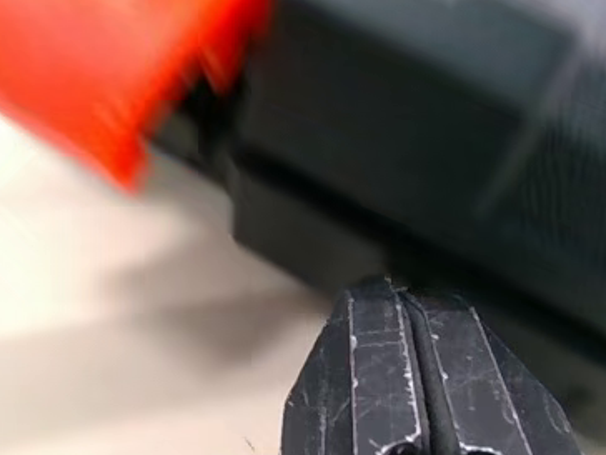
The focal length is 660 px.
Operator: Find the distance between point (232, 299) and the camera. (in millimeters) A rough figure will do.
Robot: ~119 millimetres
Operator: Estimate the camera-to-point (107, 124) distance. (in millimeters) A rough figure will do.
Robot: ~73 millimetres
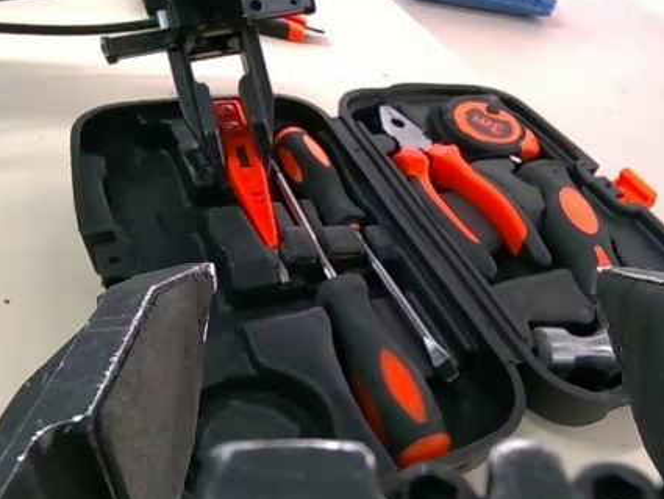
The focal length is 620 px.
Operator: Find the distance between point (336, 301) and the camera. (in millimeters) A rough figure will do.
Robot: ~259 millimetres
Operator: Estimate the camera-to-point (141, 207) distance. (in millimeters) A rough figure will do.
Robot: ~304 millimetres
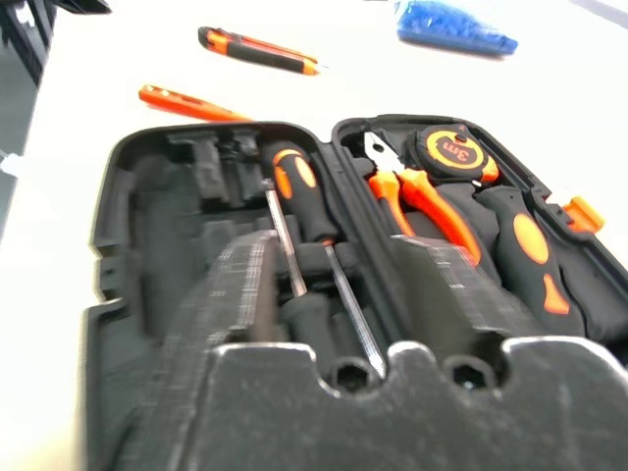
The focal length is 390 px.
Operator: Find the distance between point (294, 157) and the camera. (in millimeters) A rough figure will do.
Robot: ~263 millimetres
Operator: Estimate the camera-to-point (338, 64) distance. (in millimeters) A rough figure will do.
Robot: ~456 millimetres
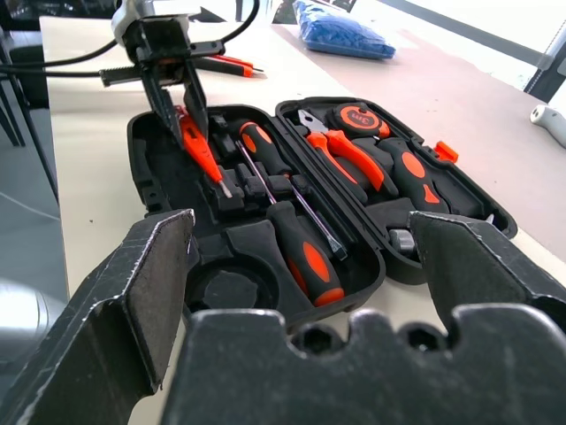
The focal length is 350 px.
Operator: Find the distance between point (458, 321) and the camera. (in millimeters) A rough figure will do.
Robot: ~52 millimetres
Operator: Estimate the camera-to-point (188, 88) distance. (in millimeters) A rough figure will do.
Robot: ~315 millimetres
